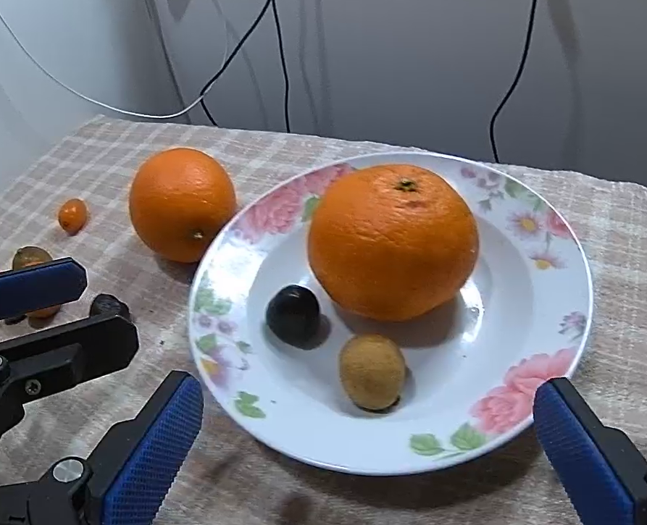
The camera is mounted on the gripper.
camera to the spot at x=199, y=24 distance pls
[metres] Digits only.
0.509

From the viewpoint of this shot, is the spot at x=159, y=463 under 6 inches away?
yep

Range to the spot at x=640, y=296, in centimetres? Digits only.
18.8

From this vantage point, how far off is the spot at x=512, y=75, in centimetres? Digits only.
37.4

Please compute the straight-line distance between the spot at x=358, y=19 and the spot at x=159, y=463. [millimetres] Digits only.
445

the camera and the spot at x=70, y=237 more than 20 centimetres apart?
yep

